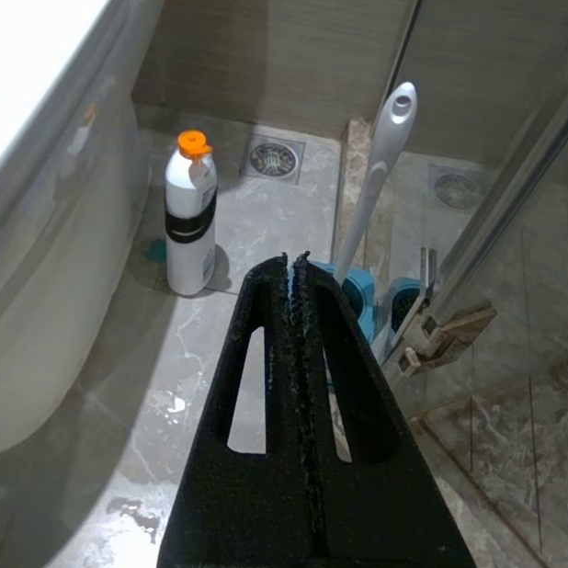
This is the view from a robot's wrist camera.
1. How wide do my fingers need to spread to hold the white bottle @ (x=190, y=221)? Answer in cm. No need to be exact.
6 centimeters wide.
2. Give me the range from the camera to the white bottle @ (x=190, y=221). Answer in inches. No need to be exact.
Roughly 26 inches from the viewpoint.
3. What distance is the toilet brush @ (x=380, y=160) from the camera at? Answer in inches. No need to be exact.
The toilet brush @ (x=380, y=160) sits about 18 inches away.
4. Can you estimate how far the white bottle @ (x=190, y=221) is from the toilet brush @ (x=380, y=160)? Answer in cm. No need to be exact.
26 centimeters or so.
